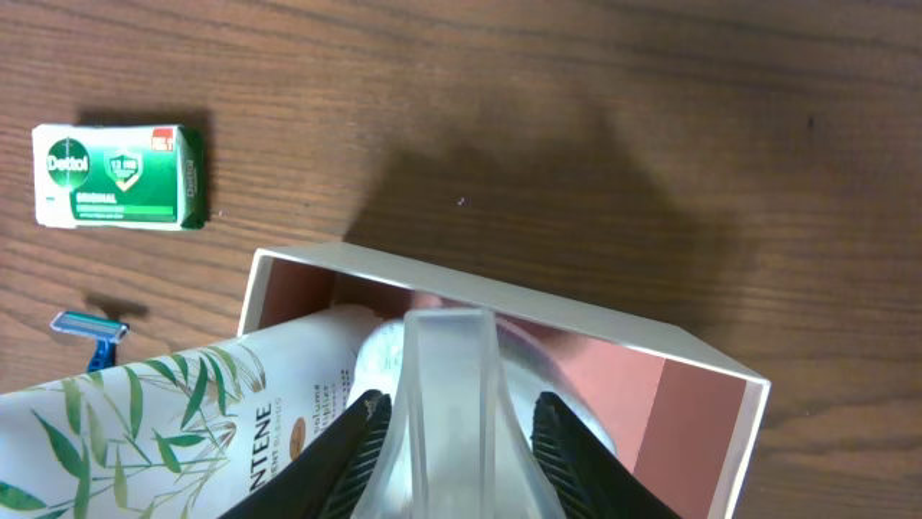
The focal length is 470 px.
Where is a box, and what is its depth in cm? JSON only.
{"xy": [117, 172], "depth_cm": 24.7}
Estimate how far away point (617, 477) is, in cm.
6.0
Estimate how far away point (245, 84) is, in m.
0.267
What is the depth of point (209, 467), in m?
0.108
